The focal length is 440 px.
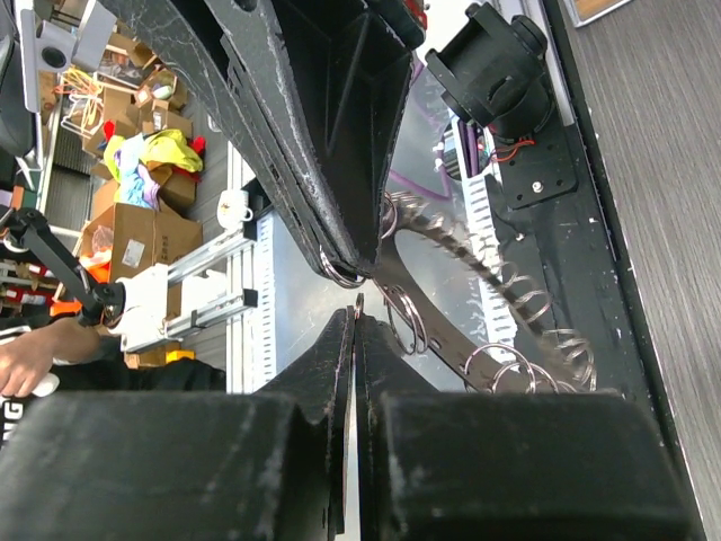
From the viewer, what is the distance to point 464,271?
480 mm

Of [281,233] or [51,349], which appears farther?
[51,349]

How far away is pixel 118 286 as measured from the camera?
2.747 feet

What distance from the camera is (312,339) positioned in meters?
0.608

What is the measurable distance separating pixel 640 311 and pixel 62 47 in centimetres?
68.1

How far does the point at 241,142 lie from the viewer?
0.422 ft

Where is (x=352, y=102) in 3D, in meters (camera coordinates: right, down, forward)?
(-0.003, -0.054, 0.142)

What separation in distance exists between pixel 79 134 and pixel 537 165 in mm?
3704

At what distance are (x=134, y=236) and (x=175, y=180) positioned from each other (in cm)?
47.7

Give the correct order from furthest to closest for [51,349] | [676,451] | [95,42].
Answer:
1. [51,349]
2. [95,42]
3. [676,451]

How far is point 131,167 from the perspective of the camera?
95.68 inches

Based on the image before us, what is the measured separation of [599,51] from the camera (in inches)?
16.88

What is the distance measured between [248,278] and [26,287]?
375.3 cm

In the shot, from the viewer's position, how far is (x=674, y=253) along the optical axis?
360 millimetres

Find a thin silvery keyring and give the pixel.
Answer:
(338,274)

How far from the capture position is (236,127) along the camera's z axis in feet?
0.416

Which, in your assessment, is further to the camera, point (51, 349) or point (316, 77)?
point (51, 349)

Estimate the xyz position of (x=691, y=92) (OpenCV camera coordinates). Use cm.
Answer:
(28.1, -15.1, 37.3)

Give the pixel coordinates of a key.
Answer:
(357, 302)
